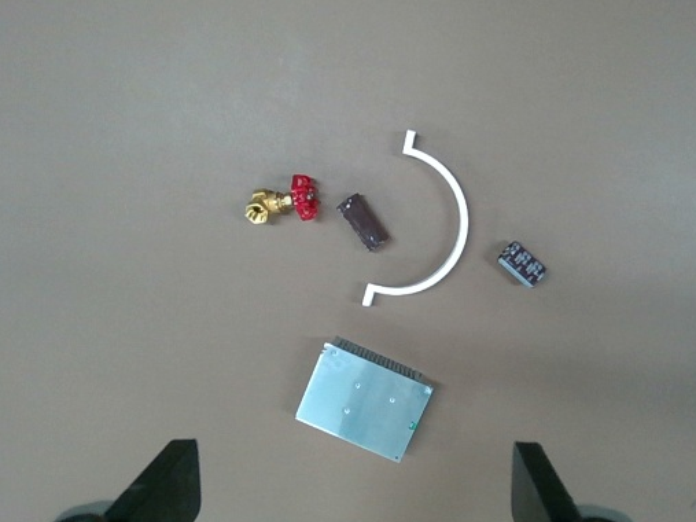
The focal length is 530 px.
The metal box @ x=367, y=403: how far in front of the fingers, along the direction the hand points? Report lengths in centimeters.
42.2 centimeters

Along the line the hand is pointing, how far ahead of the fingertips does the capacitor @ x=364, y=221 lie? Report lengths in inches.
16.8 inches

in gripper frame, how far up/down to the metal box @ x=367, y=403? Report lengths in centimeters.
12.4 centimeters down

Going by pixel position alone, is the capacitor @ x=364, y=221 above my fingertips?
yes

